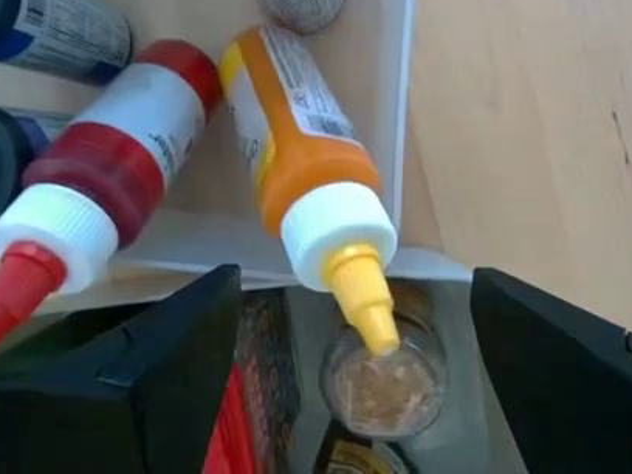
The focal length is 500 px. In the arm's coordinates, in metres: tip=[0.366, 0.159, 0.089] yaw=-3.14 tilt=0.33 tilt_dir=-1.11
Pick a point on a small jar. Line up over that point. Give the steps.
Small jar: at (384, 380)
Going straight down, the gripper lands at: (354, 286)
Error right in the picture ≈ 0.006 m
Error up in the picture ≈ -0.035 m
Picture right, in the arm's axes = (cos(yaw), sin(yaw)) = (cos(-3.14), sin(-3.14)) = (-1.000, -0.002)
Picture up, in the arm's axes = (-sin(yaw), cos(yaw)) = (0.002, -1.000)
Move = error right * picture right + error up * picture up = 0.006 * (-1.000, -0.002) + (-0.035) * (0.002, -1.000) = (-0.006, 0.035) m
New position = tip + move = (0.366, 0.159) + (-0.006, 0.035) = (0.360, 0.194) m
Length of the move = sqrt((-0.006)^2 + 0.035^2) = 0.036 m
Lined up before the move (within 0.02 m)? 0.036 >= 0.02, so no
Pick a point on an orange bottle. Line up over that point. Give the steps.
Orange bottle: at (302, 133)
Going straight down, the gripper lands at: (354, 286)
Error right in the picture ≈ -0.015 m
Error up in the picture ≈ 0.035 m
Picture right, in the arm's axes = (cos(yaw), sin(yaw)) = (cos(-3.14), sin(-3.14)) = (-1.000, -0.002)
Picture up, in the arm's axes = (-sin(yaw), cos(yaw)) = (0.002, -1.000)
Move = error right * picture right + error up * picture up = -0.015 * (-1.000, -0.002) + 0.035 * (0.002, -1.000) = (0.015, -0.035) m
New position = tip + move = (0.366, 0.159) + (0.015, -0.035) = (0.381, 0.124) m
Length of the move = sqrt(0.015^2 + (-0.035)^2) = 0.038 m
Lined up before the move (within 0.02 m)? 0.038 >= 0.02, so no
